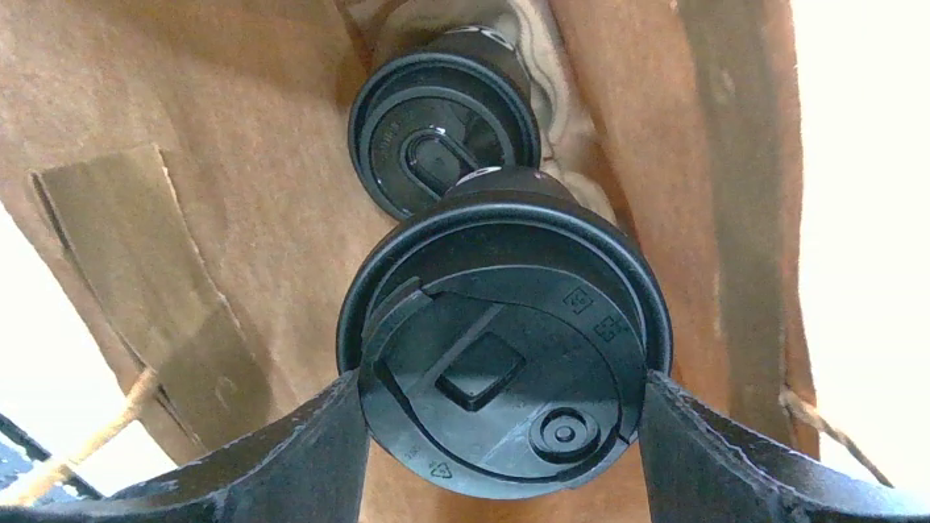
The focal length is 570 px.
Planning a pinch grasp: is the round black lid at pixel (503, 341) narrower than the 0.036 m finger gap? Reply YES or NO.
NO.
